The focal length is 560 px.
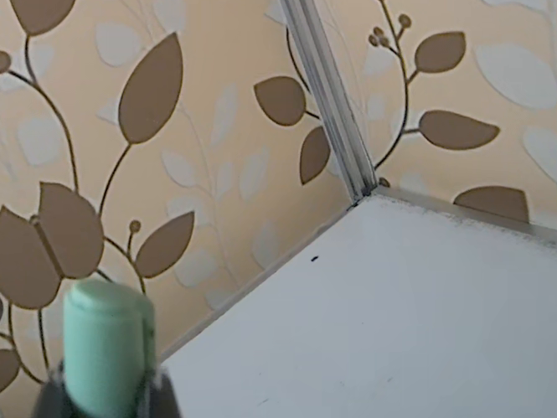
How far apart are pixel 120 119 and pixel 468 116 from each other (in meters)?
0.42

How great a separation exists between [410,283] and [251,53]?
34.4 cm

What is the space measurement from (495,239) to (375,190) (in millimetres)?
209

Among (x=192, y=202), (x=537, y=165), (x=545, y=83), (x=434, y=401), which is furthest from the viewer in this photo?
(x=192, y=202)

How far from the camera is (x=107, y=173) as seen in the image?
2.397ft

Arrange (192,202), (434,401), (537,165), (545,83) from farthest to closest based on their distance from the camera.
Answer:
(192,202) > (537,165) > (545,83) > (434,401)

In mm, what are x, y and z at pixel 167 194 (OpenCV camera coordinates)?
(-153, -17, 795)

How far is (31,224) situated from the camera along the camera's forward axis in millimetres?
679

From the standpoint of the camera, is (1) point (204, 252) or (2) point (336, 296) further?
(1) point (204, 252)

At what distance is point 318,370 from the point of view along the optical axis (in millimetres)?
678

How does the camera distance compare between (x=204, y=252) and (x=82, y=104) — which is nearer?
(x=82, y=104)

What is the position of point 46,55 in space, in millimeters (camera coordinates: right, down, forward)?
(-282, -174, 643)

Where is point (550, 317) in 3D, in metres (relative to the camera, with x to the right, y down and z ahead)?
(0.237, 0.084, 0.663)

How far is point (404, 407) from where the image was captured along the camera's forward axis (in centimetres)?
61.9

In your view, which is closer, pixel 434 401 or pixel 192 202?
pixel 434 401

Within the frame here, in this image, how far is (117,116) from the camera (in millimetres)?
722

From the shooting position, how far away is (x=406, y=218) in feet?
2.80

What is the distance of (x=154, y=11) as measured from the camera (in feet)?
2.37

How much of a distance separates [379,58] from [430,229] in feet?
0.71

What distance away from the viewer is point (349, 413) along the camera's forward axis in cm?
62.8

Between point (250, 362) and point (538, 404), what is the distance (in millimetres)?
268

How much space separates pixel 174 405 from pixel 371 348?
61.2 centimetres

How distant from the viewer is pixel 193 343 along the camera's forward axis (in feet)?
2.51
